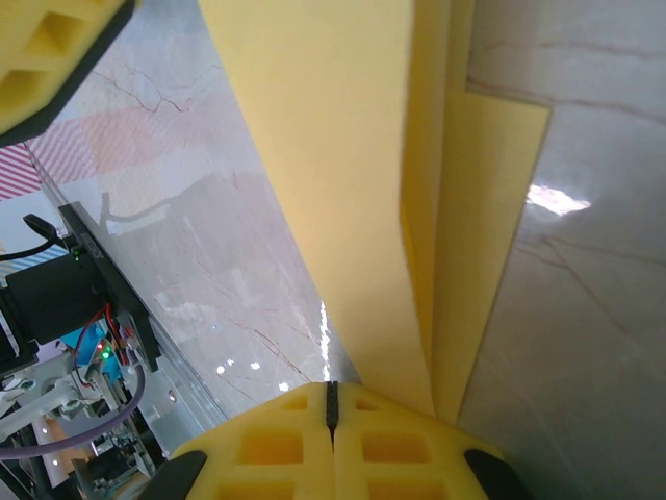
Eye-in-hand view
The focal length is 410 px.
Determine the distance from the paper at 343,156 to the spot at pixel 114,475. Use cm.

394.4 cm

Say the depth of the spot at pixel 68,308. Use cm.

31.9 cm

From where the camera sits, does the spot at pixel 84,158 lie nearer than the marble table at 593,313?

nope

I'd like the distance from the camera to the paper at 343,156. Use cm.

6.3 cm

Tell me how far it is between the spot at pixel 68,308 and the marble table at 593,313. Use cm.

36.4 cm

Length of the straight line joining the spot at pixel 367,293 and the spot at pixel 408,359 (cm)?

1.4 cm

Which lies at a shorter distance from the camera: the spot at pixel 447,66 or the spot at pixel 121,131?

the spot at pixel 447,66

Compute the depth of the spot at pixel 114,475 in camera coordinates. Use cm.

316.8 cm

